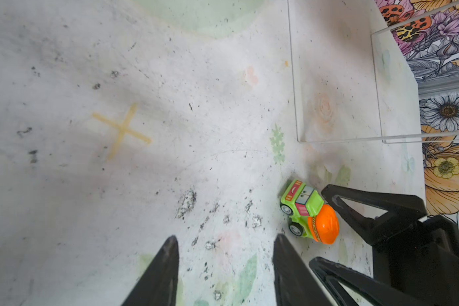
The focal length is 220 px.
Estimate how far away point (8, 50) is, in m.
0.098
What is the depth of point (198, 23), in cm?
16.7
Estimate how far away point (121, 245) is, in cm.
11.8
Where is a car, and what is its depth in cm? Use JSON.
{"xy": [313, 224], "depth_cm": 18.9}
